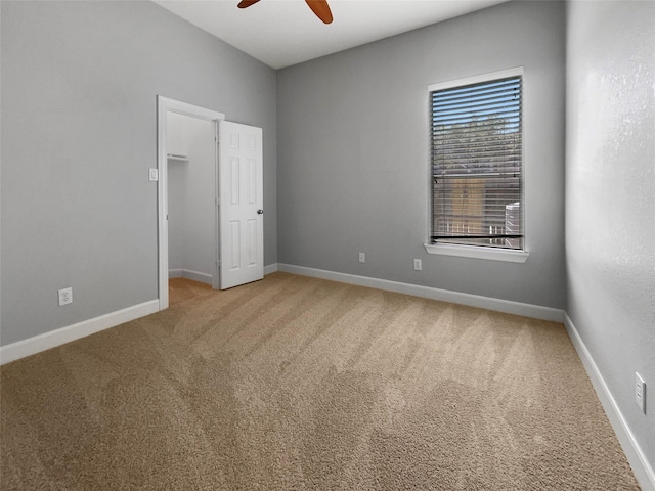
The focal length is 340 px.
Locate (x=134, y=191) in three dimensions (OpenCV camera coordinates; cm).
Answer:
(-180, -50, 313)

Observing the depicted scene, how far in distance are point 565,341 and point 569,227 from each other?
2.98ft

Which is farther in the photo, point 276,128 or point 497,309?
point 276,128

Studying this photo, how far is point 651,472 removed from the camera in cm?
121

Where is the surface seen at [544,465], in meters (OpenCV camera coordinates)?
(0.90, 0.91, 1.40)

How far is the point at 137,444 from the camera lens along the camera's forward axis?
1.52m

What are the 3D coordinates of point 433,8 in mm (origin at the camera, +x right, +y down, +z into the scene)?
(1037, -2320, 3297)

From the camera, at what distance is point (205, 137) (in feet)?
14.4

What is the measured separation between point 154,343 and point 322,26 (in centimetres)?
356

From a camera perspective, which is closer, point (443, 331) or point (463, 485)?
point (463, 485)

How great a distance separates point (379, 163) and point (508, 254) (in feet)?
5.74

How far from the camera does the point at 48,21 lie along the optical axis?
8.09 ft

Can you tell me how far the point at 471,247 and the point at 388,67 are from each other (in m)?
2.27

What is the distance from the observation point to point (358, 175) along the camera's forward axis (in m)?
4.25

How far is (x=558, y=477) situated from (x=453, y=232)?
8.51 feet

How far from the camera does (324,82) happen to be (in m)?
4.44

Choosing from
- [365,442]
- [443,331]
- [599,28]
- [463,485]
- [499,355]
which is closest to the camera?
[463,485]

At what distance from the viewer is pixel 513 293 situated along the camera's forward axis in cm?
330

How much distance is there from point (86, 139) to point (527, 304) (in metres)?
4.16

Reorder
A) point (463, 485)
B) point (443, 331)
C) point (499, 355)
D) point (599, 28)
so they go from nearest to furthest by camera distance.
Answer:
point (463, 485)
point (599, 28)
point (499, 355)
point (443, 331)

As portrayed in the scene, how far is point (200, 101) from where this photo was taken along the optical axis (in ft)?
12.3

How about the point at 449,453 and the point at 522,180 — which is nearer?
the point at 449,453

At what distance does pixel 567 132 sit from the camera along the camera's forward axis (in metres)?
2.81
